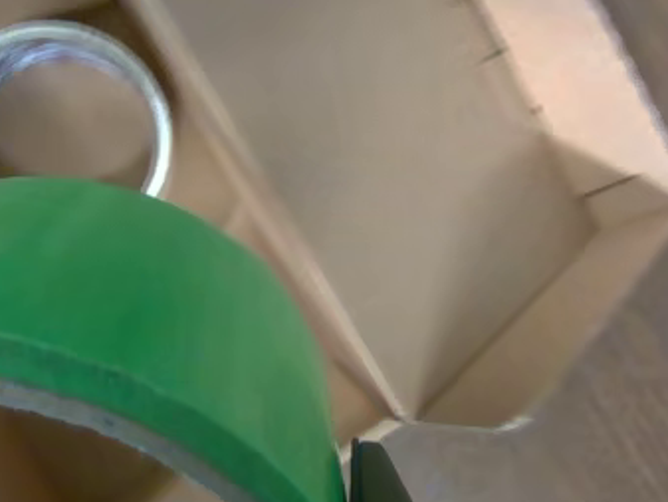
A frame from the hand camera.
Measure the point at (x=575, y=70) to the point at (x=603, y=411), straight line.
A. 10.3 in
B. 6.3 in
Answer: B
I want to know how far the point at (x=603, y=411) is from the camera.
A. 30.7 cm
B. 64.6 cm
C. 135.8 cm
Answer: A
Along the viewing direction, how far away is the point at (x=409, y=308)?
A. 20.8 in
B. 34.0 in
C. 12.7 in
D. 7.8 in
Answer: D
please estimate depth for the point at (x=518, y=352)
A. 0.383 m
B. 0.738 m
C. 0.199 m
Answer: C
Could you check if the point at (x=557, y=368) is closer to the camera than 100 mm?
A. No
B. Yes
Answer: A
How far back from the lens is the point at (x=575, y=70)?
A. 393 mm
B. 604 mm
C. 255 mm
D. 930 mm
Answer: C
